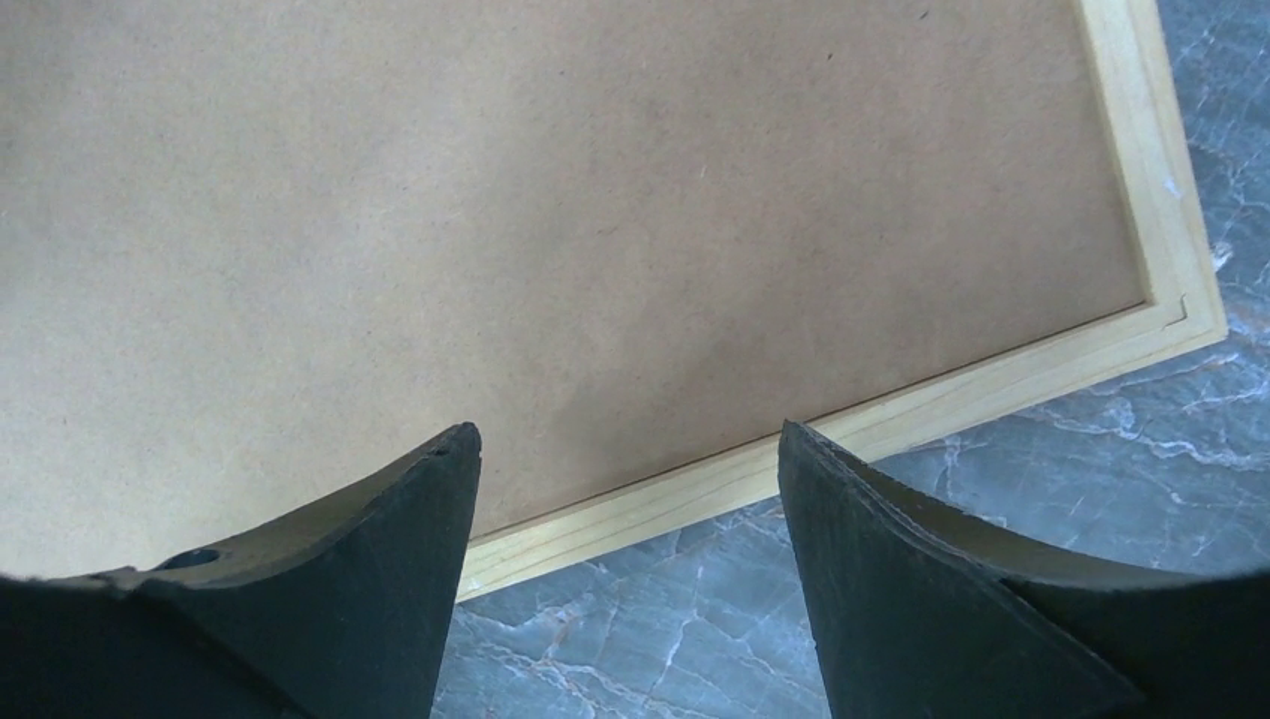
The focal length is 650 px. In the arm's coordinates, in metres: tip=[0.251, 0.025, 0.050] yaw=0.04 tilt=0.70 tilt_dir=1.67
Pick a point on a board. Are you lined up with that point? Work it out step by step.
Board: pixel (632, 231)
Where the gripper would land if lowered vertically: (634, 398)
Offset right in the picture ≈ 0.000 m
Offset up in the picture ≈ 0.047 m
Picture right, in the arm's axes = (cos(yaw), sin(yaw)) = (cos(0.04), sin(0.04)) = (0.999, 0.040)
Picture up, in the arm's axes = (-sin(yaw), cos(yaw)) = (-0.040, 0.999)
Move = offset right × picture right + offset up × picture up = 0.000 × (0.999, 0.040) + 0.047 × (-0.040, 0.999) = (-0.002, 0.047) m
New position = tip + move = (0.251, 0.025) + (-0.002, 0.047) = (0.249, 0.072) m
Distance to move = √((-0.002)² + 0.047²) = 0.047 m
Lined up (within 0.02 m)? 0.047 ≥ 0.02, so no
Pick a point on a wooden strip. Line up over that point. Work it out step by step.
Wooden strip: pixel (1165, 328)
Where the gripper would land if lowered vertically: (634, 398)
Offset right in the picture ≈ 0.138 m
Offset up in the picture ≈ 0.022 m
Picture right, in the arm's axes = (cos(yaw), sin(yaw)) = (cos(0.04), sin(0.04)) = (0.999, 0.040)
Picture up, in the arm's axes = (-sin(yaw), cos(yaw)) = (-0.040, 0.999)
Move = offset right × picture right + offset up × picture up = 0.138 × (0.999, 0.040) + 0.022 × (-0.040, 0.999) = (0.137, 0.027) m
New position = tip + move = (0.251, 0.025) + (0.137, 0.027) = (0.388, 0.052) m
Distance to move = √(0.137² + 0.027²) = 0.140 m
Lined up to begin with (within 0.02 m)? 0.140 ≥ 0.02, so no
